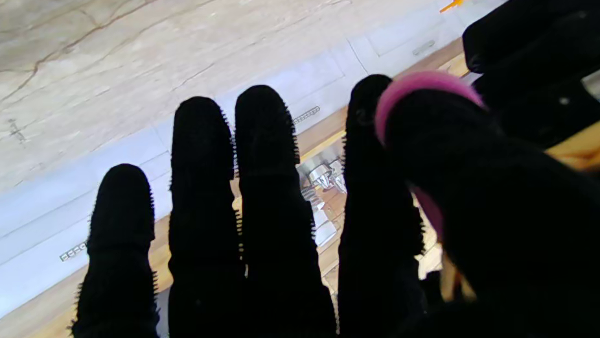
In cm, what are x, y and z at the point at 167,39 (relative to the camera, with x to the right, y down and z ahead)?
(-8.2, -8.0, 21.0)

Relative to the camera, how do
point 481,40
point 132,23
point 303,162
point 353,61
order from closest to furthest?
point 481,40 → point 132,23 → point 303,162 → point 353,61

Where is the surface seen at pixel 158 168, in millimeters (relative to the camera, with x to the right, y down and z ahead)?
(-191, -1, 466)

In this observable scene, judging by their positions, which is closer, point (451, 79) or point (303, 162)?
point (451, 79)

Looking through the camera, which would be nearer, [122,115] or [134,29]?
[134,29]

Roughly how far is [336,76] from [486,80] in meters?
0.53

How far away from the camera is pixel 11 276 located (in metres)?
0.37

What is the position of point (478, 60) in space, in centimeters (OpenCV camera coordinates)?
(6.7, -4.1, 13.7)

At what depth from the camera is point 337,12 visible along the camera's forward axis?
0.38 meters

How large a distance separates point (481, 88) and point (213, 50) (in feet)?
0.70

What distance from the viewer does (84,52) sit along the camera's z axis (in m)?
0.17

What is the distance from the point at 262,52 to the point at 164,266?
11.60 inches

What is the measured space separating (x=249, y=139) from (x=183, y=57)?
182 millimetres

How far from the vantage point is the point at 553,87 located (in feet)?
0.35

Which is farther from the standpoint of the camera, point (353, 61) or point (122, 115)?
point (353, 61)

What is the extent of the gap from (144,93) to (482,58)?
0.836 ft

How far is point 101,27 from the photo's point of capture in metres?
0.16

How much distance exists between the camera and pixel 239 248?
110 mm

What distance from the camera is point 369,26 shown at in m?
0.59

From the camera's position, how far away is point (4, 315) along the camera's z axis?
0.36m

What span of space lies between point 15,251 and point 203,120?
40.1 centimetres

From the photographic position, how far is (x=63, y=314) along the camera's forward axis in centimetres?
39.2

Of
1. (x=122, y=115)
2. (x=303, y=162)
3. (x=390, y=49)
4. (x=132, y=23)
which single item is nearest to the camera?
(x=132, y=23)
